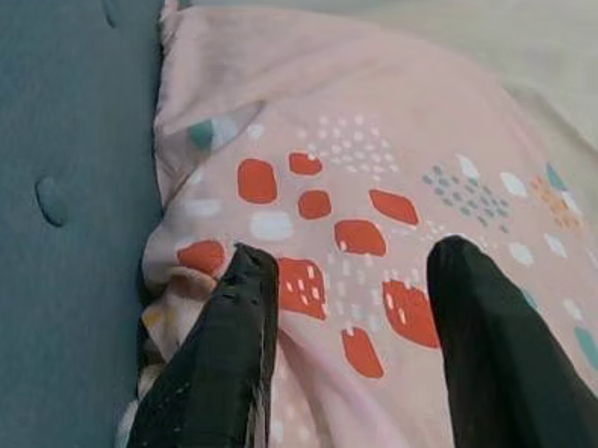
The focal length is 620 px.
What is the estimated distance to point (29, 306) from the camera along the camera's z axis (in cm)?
23.2

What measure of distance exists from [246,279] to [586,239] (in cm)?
42.5

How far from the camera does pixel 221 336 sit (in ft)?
0.254

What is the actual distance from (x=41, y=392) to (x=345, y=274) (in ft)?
0.496

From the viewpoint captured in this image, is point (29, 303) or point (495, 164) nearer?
point (29, 303)

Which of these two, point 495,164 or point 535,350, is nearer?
point 535,350

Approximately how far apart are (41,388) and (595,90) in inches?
28.14

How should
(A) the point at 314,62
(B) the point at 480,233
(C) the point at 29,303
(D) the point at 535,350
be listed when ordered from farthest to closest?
(A) the point at 314,62 > (B) the point at 480,233 > (C) the point at 29,303 > (D) the point at 535,350

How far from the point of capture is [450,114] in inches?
18.42

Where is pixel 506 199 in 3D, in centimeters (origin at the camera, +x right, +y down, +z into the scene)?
(14.0, -1.7, 41.9)

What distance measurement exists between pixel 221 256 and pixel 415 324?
0.335 feet

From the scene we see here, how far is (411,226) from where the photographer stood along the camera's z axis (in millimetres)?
360

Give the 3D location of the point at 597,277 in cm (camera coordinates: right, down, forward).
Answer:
(20.2, 3.6, 42.2)

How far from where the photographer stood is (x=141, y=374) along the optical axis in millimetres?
334

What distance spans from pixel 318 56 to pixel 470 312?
17.72 inches

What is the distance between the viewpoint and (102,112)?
1.200ft

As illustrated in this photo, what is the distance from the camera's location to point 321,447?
0.822 ft

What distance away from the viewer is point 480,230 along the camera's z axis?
1.251ft

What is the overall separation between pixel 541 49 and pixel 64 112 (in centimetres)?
69.1

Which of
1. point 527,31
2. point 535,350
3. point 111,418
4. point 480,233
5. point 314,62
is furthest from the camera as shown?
point 527,31

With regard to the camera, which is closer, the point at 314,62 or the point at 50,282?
the point at 50,282

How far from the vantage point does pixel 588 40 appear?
0.811 m

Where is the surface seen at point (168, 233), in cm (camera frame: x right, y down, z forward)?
(-7.4, 0.6, 35.2)
